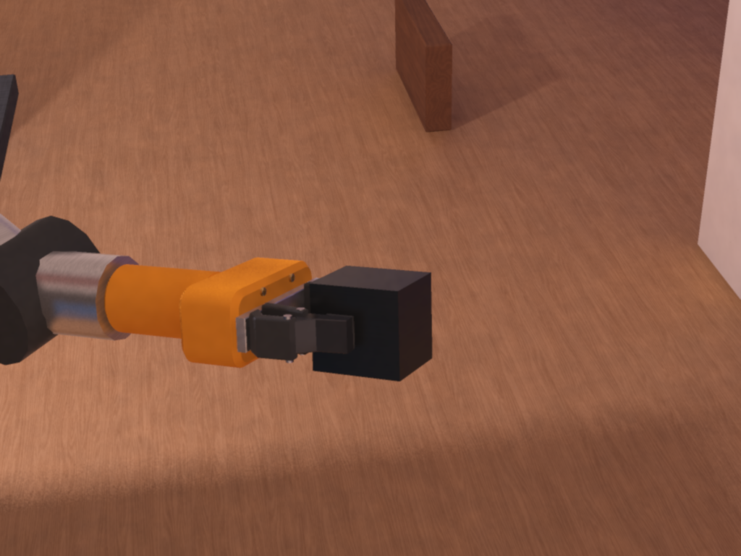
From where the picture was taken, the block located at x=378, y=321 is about 0.658 meters away.
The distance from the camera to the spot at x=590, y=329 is 2.349 meters.
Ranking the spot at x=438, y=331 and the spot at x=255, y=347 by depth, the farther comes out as the spot at x=438, y=331.
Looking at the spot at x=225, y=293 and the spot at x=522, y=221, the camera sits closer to the spot at x=225, y=293.
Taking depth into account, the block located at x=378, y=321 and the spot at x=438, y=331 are 1.701 meters apart.
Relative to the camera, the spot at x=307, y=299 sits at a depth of 0.724 meters.
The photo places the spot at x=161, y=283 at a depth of 0.721 meters.
